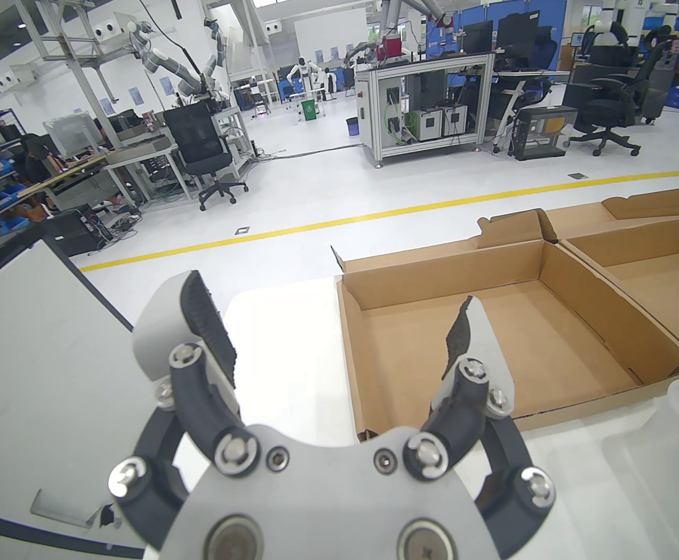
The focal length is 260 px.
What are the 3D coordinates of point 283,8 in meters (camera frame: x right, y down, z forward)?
(-0.997, -5.845, 4.965)

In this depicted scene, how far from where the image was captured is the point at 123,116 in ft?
12.41

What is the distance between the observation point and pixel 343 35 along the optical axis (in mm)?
5052

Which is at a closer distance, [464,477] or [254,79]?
[464,477]

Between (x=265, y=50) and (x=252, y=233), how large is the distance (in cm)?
598.4

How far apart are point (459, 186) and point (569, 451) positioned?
251.7cm

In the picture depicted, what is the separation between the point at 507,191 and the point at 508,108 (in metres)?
1.28

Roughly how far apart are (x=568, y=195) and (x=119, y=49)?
5.70 m

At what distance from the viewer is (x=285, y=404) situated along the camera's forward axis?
325mm

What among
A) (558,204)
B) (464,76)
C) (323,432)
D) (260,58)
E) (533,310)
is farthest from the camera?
(260,58)

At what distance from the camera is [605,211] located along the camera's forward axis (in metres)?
0.55

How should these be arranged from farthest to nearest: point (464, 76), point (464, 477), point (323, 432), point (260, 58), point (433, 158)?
1. point (260, 58)
2. point (464, 76)
3. point (433, 158)
4. point (323, 432)
5. point (464, 477)

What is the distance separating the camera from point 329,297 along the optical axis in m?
0.46

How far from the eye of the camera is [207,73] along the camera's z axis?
361.0 cm

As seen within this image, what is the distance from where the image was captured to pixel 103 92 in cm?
375.4

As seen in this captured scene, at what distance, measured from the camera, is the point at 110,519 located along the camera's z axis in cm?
33.1

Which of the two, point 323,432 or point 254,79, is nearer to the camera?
point 323,432

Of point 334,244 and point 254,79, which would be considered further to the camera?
point 254,79

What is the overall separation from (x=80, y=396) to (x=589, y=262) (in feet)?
2.62

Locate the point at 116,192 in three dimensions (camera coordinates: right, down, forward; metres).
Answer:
(-3.006, -1.286, 3.408)

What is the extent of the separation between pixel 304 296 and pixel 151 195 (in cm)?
441.0

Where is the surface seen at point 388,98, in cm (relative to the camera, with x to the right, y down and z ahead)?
(61.8, -196.7, 261.8)

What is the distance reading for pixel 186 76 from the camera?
2813mm
